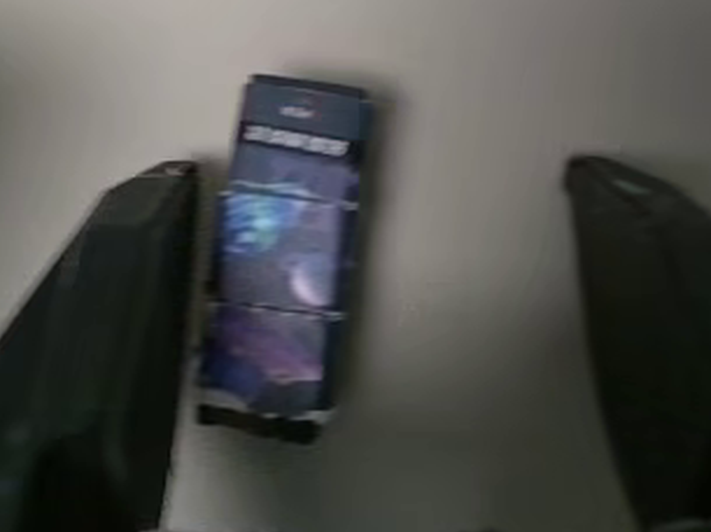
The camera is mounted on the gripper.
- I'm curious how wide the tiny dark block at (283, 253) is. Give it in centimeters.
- About 1.8 centimeters
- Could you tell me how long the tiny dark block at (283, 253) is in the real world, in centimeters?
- About 4.2 centimeters
